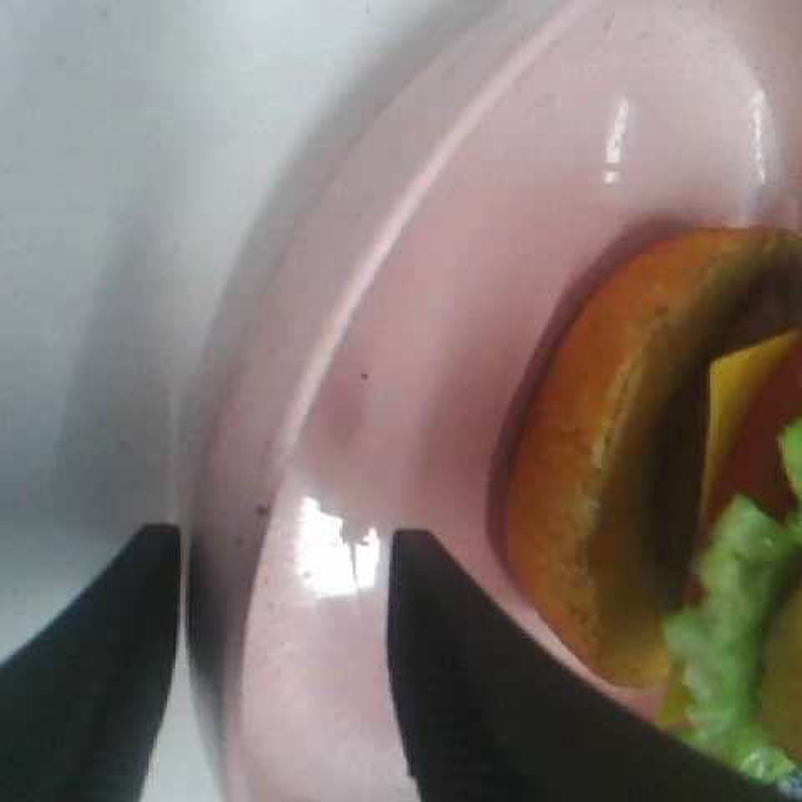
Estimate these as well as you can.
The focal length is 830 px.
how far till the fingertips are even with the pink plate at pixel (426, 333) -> ~3.5 cm
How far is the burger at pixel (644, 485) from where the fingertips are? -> ~7.6 cm
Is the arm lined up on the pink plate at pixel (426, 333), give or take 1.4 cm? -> nope
